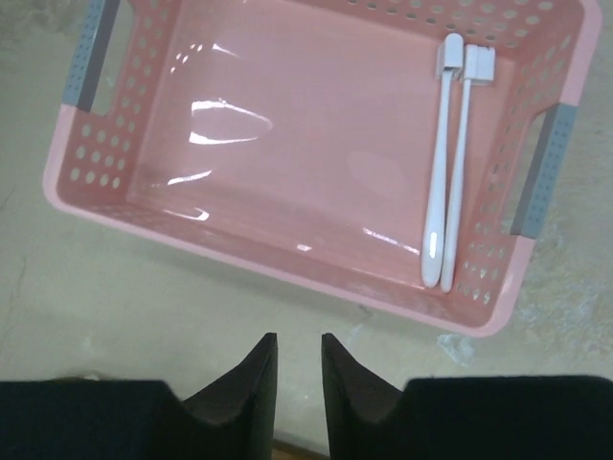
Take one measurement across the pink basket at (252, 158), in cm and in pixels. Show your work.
Physical size: about 29.7 cm
Edges: (81, 39), (556, 174)
Size in the image = sqrt((556 - 81)^2 + (174 - 39)^2) = 494 px
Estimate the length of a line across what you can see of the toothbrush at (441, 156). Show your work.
Physical size: about 18.5 cm
Edges: (430, 287), (452, 34)
Size in the image = sqrt((452 - 430)^2 + (287 - 34)^2) = 254 px
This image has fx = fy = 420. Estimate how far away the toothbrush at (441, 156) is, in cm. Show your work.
Depth = focal length * physical size / size in the image = 420 * 18.5 / 254 = 30.6 cm
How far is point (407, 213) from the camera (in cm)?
32.3
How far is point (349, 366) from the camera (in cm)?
10.3
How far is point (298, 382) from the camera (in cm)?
33.4
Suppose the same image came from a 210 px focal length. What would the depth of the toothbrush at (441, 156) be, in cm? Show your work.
Depth = focal length * physical size / size in the image = 210 * 18.5 / 254 = 15.3 cm
